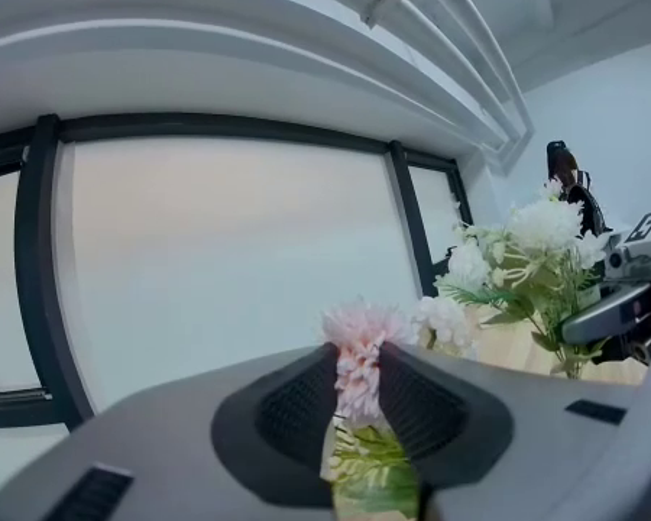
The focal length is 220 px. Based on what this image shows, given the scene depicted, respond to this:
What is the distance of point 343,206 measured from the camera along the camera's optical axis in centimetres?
104.8

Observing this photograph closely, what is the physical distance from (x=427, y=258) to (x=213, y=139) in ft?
4.148

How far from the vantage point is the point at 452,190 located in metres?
1.654

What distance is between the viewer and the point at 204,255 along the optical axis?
72.4 centimetres

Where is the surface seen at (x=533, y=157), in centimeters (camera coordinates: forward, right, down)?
(163.6, 231.9, -112.4)

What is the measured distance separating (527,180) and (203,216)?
299.0 cm

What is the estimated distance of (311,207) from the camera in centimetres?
95.6

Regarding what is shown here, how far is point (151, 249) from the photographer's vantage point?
24.95 inches

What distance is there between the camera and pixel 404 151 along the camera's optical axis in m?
1.243

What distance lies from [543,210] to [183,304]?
2.876 ft

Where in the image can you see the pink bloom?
(360, 355)

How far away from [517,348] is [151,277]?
1.194m

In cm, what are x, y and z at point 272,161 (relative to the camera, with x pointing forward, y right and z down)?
(87.3, -23.4, -41.9)

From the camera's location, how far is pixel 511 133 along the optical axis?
5.164ft

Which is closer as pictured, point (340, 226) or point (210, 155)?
point (210, 155)

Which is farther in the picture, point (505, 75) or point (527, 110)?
point (527, 110)

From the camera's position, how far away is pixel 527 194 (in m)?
1.795

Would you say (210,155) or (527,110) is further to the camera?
(527,110)
